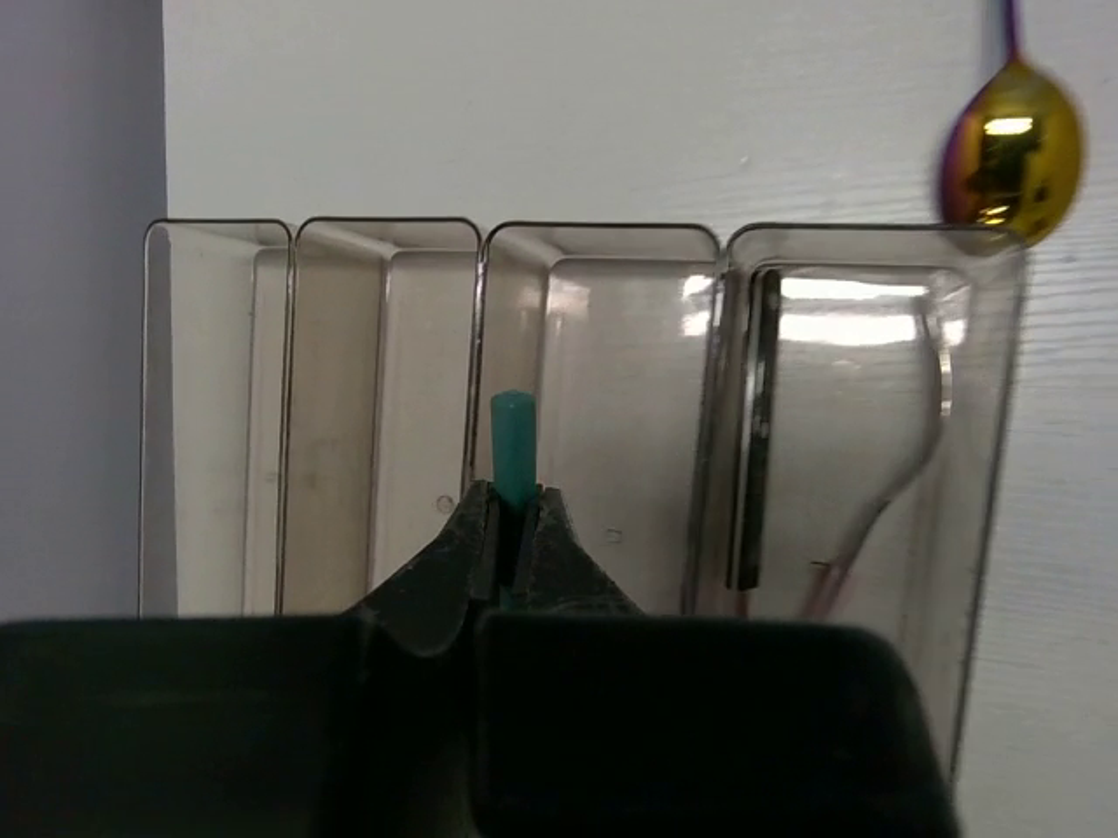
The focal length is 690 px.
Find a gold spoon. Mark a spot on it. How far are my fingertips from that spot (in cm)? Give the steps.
Where the fingertips would meet: at (521, 503), depth ≈ 14.9 cm
Gold spoon: at (1015, 147), depth ≈ 21.2 cm
Ahead = object depth - fingertip depth = 21.2 - 14.9 = 6.3 cm
Right of the fingertips ≈ 15.3 cm
Down from the fingertips ≈ -10.4 cm
Distance = √(ahead² + right² + down²) = √(6.3² + 15.3² + (-10.4)²) = 19.5 cm
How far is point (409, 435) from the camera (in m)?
0.312
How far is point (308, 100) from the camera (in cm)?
32.3
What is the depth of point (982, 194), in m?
0.221
